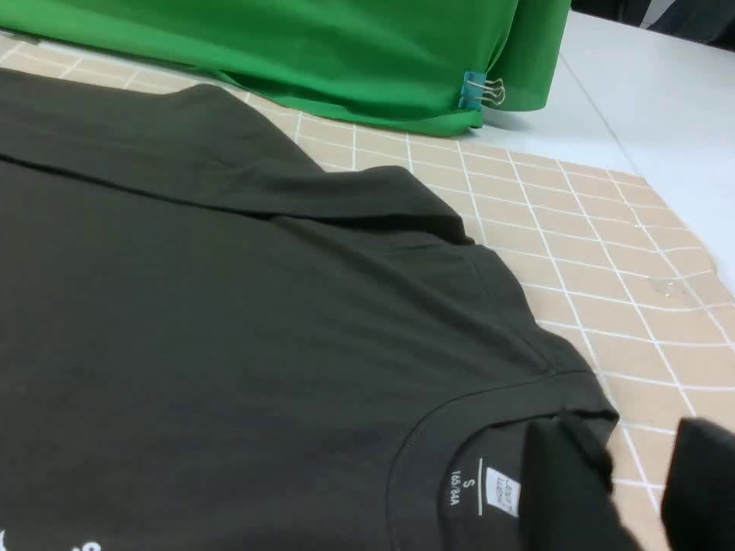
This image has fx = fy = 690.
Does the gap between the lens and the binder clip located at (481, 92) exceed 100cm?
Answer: No.
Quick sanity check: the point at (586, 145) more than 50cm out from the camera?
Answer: Yes.
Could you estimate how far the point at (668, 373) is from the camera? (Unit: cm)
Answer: 40.6cm.
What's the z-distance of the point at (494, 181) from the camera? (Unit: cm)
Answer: 58.9cm.
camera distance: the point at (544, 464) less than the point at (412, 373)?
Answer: Yes.
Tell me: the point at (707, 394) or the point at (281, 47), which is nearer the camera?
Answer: The point at (707, 394).
